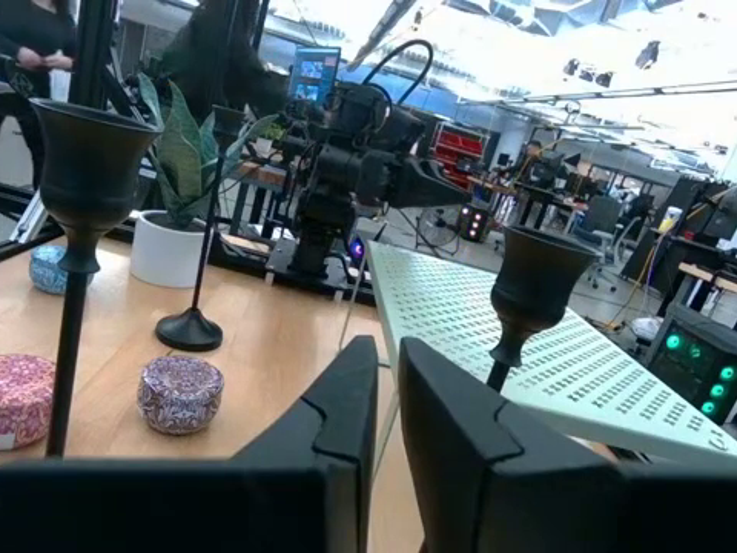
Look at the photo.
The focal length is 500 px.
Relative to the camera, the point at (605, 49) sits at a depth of 484.6 cm.
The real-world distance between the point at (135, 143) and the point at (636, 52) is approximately 570.9 cm.
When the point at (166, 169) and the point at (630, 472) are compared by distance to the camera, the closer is the point at (630, 472).
